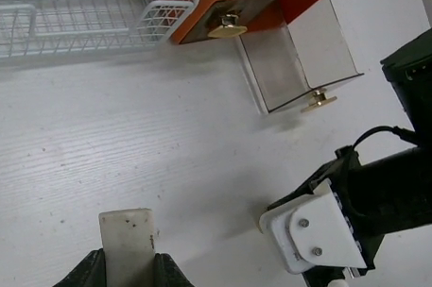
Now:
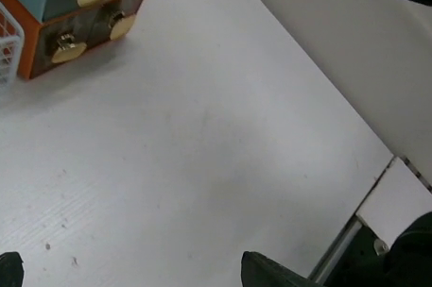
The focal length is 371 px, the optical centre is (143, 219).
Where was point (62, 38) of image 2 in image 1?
[228, 15]
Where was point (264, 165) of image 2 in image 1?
hidden
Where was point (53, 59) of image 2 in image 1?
[210, 33]
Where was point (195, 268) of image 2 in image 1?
[259, 282]
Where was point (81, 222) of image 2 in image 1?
[175, 199]
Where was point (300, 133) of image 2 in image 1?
hidden
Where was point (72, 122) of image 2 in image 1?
[201, 100]
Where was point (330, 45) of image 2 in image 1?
out of view
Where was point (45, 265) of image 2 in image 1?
hidden
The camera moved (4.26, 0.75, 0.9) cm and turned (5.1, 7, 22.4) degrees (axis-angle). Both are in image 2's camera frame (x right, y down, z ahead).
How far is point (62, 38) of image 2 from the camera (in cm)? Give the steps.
In image 1: (228, 15)
Lens distortion: small
Corrected for the turn = (228, 15) rotated by (-5.1, -7, -22.4) degrees = (107, 49)
Shift in x = 107 − 62 = 45 px
Pixels from centre = 107 − 143 = -36 px
Depth = (focal length × move right − pixels from centre × move ahead) / shift = (371 × 4.26 − (-36) × 0.9) / 45 = (1580.46 − (-32.4)) / 45 = 1612.86 / 45 = 35.8 cm
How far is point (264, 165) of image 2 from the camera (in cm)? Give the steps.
In image 1: hidden, so can't triangulate
Depth by eye ≈ 47.9 cm
